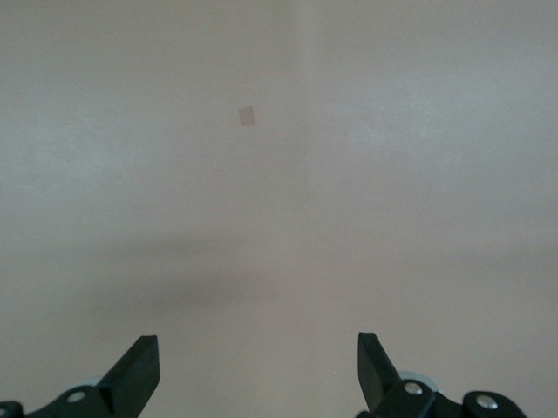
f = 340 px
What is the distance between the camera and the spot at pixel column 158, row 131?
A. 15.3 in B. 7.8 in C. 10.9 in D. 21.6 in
D
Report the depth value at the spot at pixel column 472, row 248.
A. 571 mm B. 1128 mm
A
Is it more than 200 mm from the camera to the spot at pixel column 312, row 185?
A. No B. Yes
B
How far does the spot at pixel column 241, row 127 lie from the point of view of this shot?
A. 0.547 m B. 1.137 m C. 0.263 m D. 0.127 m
A
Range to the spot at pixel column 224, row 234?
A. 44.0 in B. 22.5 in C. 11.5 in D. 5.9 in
B
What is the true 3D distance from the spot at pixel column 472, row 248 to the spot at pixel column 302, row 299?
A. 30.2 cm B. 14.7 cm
A
